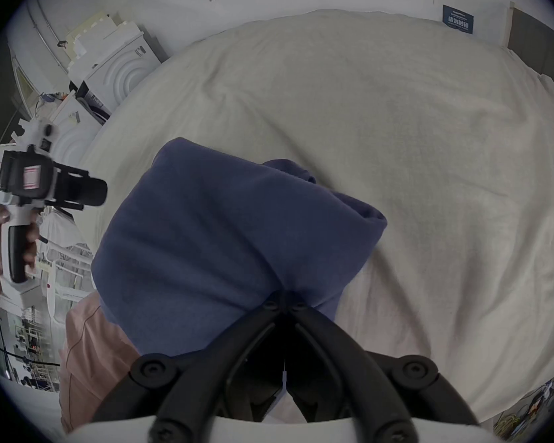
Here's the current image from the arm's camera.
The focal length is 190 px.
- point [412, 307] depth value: 0.10 meters
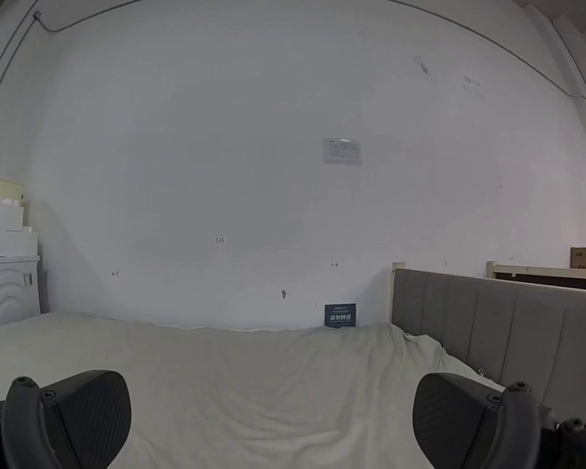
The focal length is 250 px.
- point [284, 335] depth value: 1.10 meters
